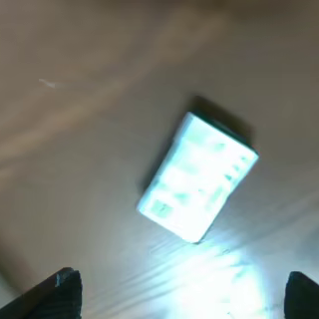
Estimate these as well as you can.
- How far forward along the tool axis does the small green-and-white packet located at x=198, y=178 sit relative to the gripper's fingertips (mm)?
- 150 millimetres
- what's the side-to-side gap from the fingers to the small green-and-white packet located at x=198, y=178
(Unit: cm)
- 1.4 centimetres to the right
